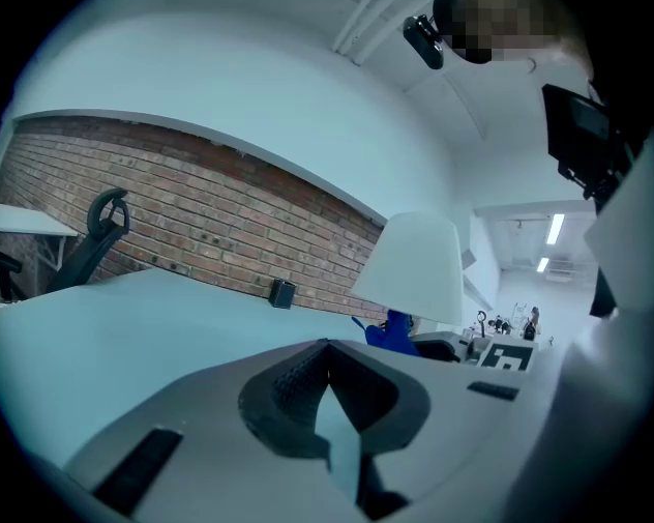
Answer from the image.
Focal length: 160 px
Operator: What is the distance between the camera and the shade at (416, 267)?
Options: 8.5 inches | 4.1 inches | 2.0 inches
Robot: 8.5 inches
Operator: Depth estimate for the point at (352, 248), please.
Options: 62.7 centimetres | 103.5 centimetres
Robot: 103.5 centimetres
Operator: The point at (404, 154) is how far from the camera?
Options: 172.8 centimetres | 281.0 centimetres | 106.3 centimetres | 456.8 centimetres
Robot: 106.3 centimetres
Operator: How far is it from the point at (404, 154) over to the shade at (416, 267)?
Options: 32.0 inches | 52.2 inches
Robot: 52.2 inches
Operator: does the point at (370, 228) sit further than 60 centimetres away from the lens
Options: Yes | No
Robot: Yes
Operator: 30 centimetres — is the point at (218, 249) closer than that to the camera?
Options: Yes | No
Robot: No
